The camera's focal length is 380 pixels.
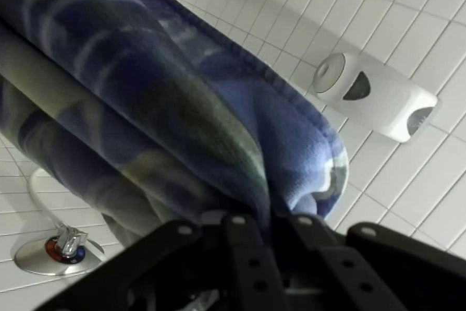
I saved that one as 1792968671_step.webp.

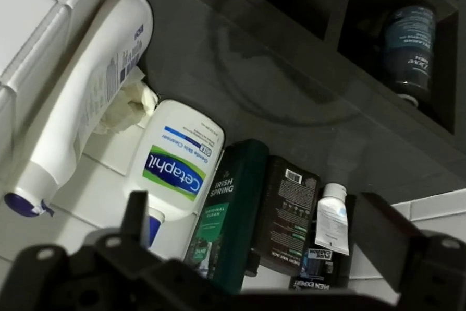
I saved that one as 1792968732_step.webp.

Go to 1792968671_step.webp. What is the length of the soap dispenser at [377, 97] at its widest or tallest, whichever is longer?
28.1 cm
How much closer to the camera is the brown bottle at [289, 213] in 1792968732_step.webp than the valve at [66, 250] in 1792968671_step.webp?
35.9 cm
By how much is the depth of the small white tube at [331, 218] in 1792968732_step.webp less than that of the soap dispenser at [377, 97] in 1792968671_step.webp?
41.4 cm
